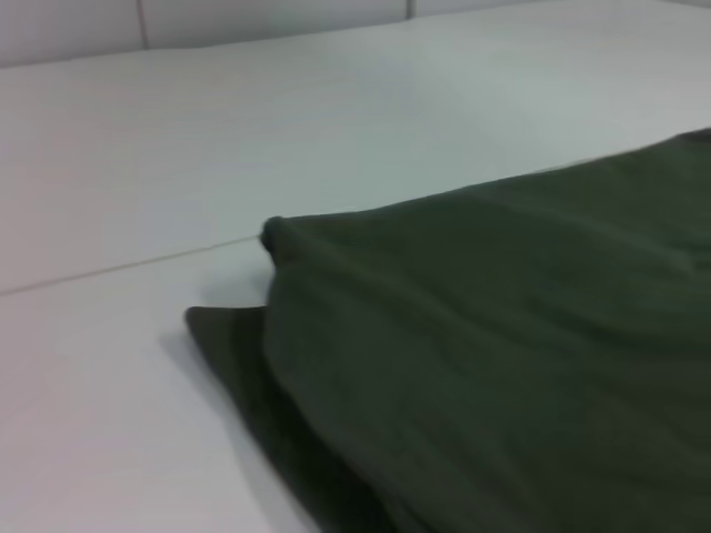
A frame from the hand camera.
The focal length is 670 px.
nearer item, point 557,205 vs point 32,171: Point 557,205
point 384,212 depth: 437mm
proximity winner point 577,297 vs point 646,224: Point 577,297
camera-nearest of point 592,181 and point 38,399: Point 38,399
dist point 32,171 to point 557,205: 396mm
